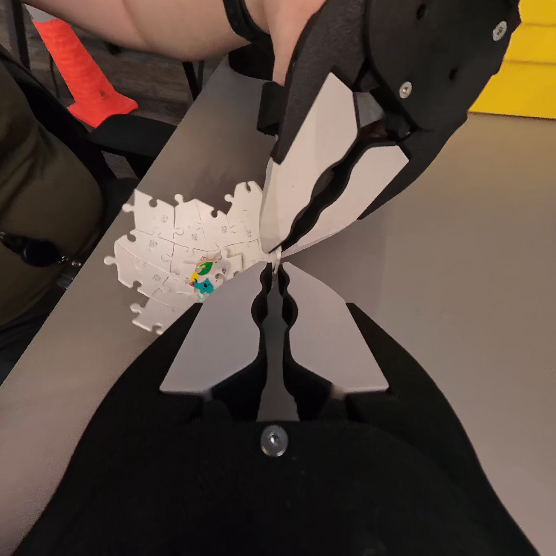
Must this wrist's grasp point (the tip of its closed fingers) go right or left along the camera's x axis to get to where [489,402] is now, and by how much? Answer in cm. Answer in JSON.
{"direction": "right", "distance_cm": 13.9}

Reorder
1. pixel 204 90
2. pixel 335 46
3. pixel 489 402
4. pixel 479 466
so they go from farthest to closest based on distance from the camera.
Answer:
pixel 204 90
pixel 489 402
pixel 335 46
pixel 479 466

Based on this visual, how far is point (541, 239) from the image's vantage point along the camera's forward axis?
202 millimetres

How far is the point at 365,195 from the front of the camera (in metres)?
0.14

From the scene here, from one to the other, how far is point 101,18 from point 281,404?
0.40 m

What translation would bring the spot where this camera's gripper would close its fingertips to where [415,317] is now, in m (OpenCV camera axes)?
(0.105, 0.036, 0.030)

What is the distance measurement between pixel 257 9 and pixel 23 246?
1.038ft

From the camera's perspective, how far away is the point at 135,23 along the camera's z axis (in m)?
0.24

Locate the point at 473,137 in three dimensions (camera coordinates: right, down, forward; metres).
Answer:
(0.214, -0.154, 0.256)

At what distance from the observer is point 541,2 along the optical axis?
18.6 centimetres

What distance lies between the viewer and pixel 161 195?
0.23 meters

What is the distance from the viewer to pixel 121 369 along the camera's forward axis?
16.1 centimetres

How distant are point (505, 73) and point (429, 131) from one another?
0.23 m

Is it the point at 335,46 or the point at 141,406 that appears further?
the point at 335,46

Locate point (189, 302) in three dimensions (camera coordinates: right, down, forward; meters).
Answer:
(-0.063, 0.018, 0.167)

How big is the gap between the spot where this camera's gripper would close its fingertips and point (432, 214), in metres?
0.17

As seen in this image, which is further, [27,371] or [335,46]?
[27,371]

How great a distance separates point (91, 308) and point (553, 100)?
487mm

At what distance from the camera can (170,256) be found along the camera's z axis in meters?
0.17

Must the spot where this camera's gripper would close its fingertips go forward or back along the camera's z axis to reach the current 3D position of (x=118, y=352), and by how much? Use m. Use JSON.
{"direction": "forward", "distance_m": 0.021}

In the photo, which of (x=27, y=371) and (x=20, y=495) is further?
(x=27, y=371)

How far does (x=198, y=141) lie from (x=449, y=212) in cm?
26.6

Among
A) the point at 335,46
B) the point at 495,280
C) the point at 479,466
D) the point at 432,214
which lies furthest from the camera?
the point at 432,214

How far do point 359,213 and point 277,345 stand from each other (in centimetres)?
10.4

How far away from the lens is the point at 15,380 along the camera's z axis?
0.16 meters

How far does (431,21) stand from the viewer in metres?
0.09

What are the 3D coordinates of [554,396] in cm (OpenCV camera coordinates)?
(18.1, 7.7, 15.3)
